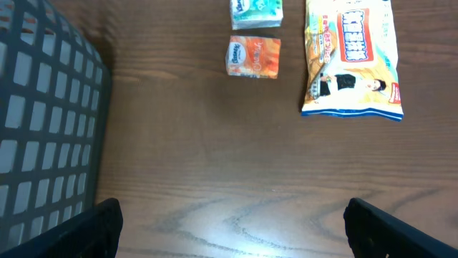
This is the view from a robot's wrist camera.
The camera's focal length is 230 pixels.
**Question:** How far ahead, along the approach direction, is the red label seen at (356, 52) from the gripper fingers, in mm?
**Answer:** The forward offset of the red label seen at (356, 52) from the gripper's fingertips along the gripper's axis is 254 mm.

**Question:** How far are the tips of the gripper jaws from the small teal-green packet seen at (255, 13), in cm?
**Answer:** The separation between the fingertips and the small teal-green packet seen at (255, 13) measures 31.2 cm.

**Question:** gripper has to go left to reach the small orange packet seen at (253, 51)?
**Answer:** no

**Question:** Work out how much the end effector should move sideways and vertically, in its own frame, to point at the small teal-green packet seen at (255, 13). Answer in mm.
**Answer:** Aligning the claw with the small teal-green packet seen at (255, 13) in the gripper frame takes 35 mm to the right and 75 mm up.

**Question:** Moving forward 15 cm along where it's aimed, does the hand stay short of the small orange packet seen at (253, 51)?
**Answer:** yes

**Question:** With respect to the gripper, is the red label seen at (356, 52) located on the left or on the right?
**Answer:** The red label seen at (356, 52) lies to the gripper's right.

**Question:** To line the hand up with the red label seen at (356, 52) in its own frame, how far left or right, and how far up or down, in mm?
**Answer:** Aligning the claw with the red label seen at (356, 52) in the gripper's own frame takes 170 mm to the right and 28 mm up.

